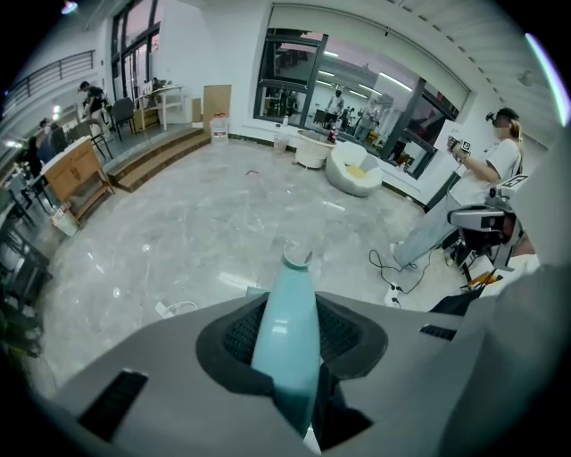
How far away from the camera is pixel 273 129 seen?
1.89 m

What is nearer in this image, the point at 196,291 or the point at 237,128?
the point at 196,291

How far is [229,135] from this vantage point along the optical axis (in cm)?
208.9

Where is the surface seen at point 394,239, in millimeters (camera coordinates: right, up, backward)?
(1211, -111, -1278)

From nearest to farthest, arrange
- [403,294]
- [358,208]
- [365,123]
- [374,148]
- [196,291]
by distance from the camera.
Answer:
1. [196,291]
2. [403,294]
3. [358,208]
4. [365,123]
5. [374,148]

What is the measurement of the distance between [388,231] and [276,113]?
2648mm

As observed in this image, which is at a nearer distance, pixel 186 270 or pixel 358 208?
pixel 186 270

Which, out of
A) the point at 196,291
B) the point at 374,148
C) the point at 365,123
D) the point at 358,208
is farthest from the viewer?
the point at 374,148

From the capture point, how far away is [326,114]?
76.16 inches

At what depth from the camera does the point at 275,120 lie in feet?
6.58

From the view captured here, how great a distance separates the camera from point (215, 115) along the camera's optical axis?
5.036 ft

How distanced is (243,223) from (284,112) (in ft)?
7.52

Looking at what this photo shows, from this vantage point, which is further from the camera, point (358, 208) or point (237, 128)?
point (237, 128)

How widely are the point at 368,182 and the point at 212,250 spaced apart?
1.86 metres

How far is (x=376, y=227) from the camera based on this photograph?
4.405 feet

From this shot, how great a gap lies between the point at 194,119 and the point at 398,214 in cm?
388.2

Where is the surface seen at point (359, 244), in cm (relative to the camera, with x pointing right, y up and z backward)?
(66.2, -13.1, -113.4)

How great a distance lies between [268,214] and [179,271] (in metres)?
0.79

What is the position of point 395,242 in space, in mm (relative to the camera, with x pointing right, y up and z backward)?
(1202, -139, -1253)

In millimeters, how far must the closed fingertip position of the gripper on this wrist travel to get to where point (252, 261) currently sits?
803

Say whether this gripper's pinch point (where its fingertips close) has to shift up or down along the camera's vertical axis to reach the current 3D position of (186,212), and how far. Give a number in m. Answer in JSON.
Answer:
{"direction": "up", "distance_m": 0.196}

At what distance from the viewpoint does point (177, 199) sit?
40.90 inches

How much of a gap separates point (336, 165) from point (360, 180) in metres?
0.37

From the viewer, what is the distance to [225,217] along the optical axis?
1031mm

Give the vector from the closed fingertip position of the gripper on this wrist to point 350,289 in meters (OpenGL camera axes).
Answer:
(0.436, -0.369, -0.744)

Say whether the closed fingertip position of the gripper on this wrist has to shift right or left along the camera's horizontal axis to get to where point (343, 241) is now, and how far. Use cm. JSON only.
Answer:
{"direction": "right", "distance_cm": 48.6}

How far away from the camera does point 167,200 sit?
1005 mm
